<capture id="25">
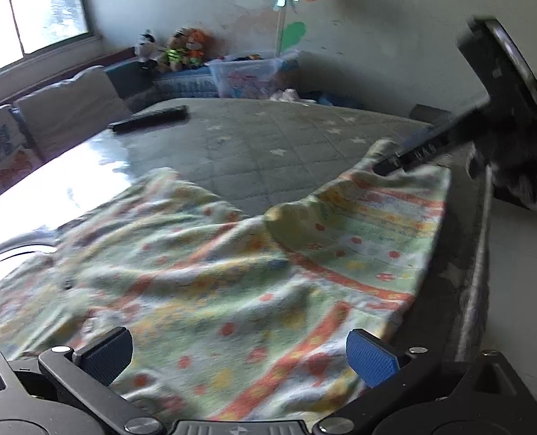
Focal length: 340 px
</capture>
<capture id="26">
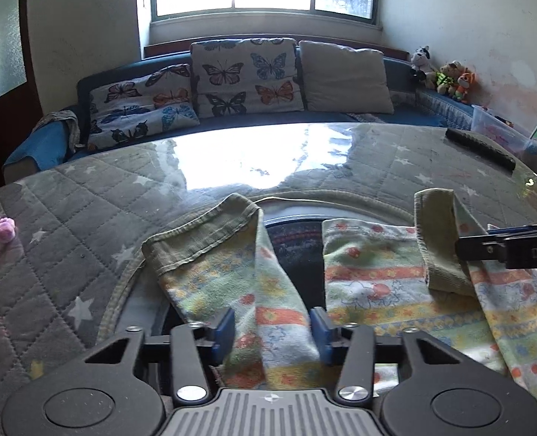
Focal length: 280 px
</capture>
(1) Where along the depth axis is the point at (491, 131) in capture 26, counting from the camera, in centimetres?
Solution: Roughly 109.6 cm
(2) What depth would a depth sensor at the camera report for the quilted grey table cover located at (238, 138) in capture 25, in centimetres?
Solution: Roughly 48.5 cm
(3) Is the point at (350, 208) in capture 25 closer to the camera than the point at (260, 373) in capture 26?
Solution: Nope
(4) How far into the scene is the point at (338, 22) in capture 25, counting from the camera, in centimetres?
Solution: Roughly 140.9 cm
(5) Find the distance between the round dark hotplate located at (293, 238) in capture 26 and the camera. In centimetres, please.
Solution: Roughly 22.9 cm
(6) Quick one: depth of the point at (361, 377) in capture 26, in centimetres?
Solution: Roughly 6.4 cm
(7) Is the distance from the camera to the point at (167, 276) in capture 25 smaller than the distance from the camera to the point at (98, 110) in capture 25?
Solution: Yep
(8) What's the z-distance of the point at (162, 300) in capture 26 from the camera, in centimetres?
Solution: Roughly 17.8 cm
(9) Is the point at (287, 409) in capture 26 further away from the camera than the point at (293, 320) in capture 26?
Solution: Nope
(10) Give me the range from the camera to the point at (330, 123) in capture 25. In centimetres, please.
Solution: Roughly 49.7 cm
